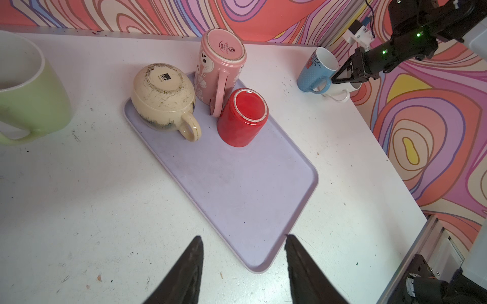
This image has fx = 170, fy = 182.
Suppose a caption reads 'the red mug at (245, 118) appears on the right side of the cream mug at (162, 96)'. Is the caption correct?
[A] yes [B] no
[A]

In a per-half count of items, which half's total, left or right, does the cream mug at (162, 96) not add to?
[A] left [B] right
[B]

